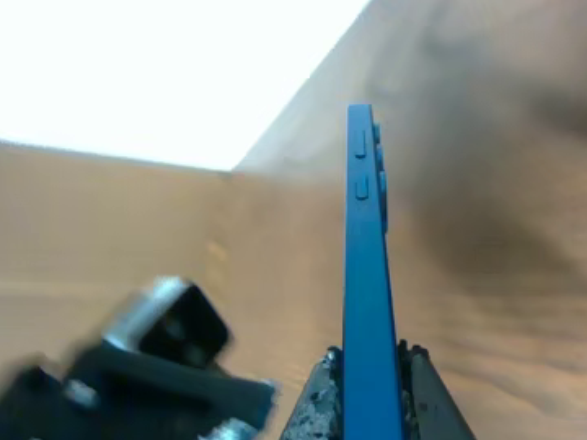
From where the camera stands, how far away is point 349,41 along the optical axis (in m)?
0.51

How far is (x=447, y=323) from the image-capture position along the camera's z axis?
32.6 centimetres

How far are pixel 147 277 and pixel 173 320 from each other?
0.64 metres

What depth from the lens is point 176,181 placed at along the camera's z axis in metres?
0.90

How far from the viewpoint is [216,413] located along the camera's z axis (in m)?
0.15

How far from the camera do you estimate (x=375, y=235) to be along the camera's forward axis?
0.11 metres

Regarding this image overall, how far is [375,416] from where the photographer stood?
0.239ft

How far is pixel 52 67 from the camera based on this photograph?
0.64 m

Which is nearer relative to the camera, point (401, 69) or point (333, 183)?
point (401, 69)

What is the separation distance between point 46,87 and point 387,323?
0.70 meters

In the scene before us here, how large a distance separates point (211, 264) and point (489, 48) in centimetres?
65.7

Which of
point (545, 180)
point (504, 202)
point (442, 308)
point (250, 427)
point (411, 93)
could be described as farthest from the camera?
point (411, 93)

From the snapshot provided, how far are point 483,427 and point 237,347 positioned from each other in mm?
526

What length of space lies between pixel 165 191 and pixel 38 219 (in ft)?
0.60

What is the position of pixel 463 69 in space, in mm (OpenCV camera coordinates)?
(112, -99, 336)

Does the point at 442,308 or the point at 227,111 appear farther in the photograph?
the point at 227,111

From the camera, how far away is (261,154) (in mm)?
758

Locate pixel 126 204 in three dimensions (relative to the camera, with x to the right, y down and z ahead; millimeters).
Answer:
(-258, -25, 866)

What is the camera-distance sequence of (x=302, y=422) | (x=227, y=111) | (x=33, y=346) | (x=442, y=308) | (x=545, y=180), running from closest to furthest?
1. (x=302, y=422)
2. (x=545, y=180)
3. (x=442, y=308)
4. (x=227, y=111)
5. (x=33, y=346)

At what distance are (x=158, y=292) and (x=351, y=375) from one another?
190mm

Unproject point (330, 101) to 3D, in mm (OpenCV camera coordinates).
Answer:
(39, -122, 543)

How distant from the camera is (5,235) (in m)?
0.80

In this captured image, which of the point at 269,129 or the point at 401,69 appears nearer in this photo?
the point at 401,69
